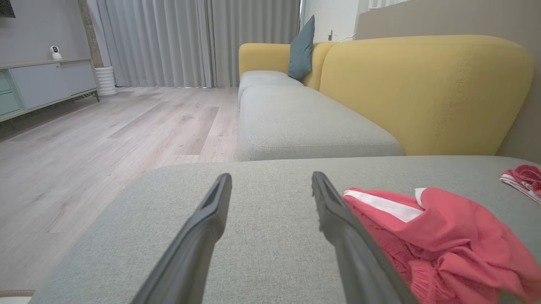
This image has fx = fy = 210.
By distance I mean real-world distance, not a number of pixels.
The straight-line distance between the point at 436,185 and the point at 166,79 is 155.9 inches.
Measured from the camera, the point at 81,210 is 32.8 inches away.
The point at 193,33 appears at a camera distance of 124.7 inches.
